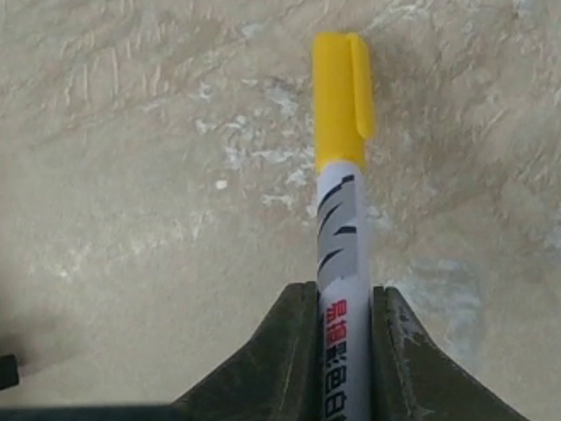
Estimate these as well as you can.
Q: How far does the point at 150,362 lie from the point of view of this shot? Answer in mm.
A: Its depth is about 213 mm.
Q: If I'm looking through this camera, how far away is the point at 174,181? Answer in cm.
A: 20 cm.
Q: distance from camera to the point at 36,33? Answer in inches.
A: It's about 8 in away.
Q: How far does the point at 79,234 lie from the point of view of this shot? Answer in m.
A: Maybe 0.21 m.
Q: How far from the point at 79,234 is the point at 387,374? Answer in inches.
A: ~5 in
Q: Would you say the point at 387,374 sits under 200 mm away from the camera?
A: yep
